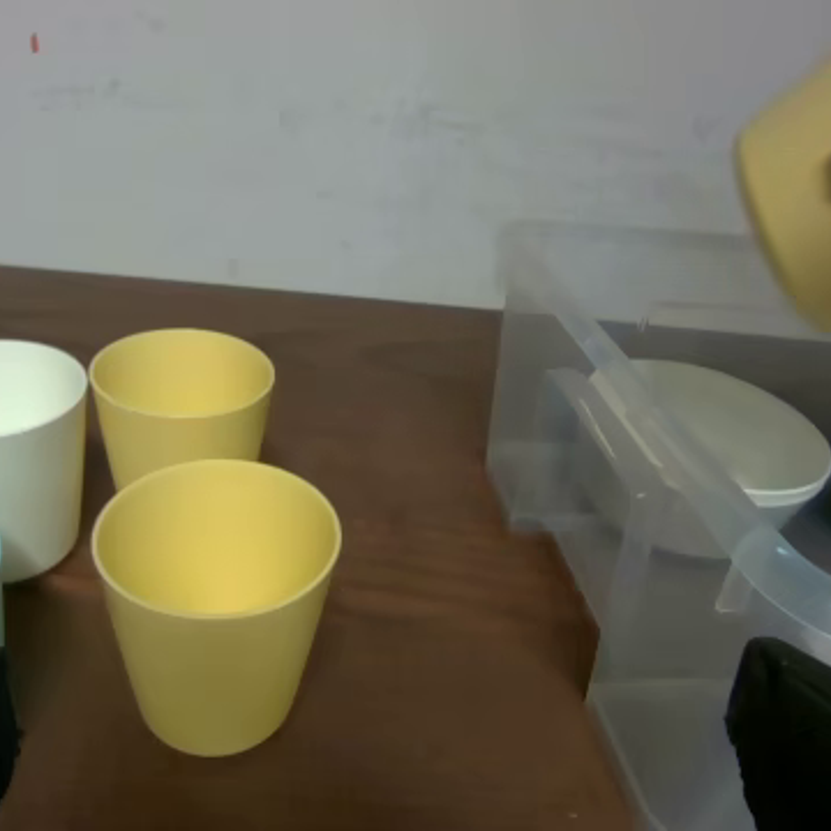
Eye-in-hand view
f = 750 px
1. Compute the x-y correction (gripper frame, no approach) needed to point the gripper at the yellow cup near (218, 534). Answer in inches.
Left: 2.0 inches; down: 3.4 inches
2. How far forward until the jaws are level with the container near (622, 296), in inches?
~12.3 inches
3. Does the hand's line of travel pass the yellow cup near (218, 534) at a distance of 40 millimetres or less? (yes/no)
No
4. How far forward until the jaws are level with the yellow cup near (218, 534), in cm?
~15.5 centimetres
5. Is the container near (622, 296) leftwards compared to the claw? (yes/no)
No
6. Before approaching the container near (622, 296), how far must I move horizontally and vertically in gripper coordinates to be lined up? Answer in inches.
Right: 5.5 inches; down: 1.7 inches
